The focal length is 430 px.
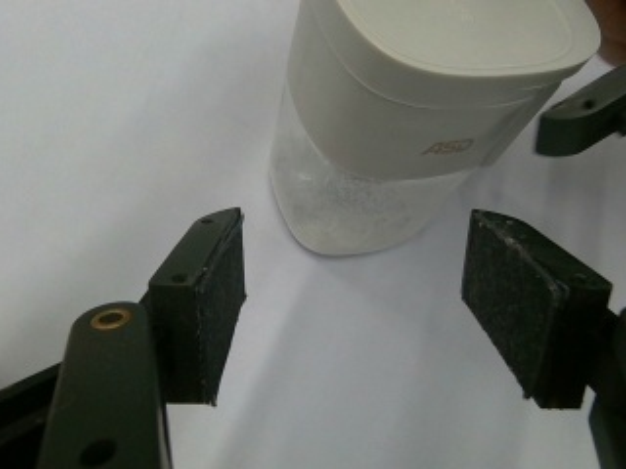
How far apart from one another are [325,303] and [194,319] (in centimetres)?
12.6

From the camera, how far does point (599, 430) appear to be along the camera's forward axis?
69 millimetres

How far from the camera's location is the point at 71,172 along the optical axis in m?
0.20

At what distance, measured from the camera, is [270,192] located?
215 mm

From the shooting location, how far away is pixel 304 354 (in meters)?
0.18

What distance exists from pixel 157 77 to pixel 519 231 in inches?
8.33

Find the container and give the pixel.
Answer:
(388, 126)

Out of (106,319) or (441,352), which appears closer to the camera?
(106,319)

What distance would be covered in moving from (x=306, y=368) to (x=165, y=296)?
0.12 m

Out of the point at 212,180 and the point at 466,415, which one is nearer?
the point at 466,415

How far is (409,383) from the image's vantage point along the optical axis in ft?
0.61

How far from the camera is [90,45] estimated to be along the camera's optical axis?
236mm

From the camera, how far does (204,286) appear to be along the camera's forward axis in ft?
0.24

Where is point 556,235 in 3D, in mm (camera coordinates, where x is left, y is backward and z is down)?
(-138, -240, 1)

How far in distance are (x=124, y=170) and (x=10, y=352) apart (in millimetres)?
91

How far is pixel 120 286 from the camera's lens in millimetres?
179

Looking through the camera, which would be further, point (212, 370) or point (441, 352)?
point (441, 352)

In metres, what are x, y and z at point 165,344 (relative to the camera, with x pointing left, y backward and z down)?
(0.025, -0.072, 0.019)
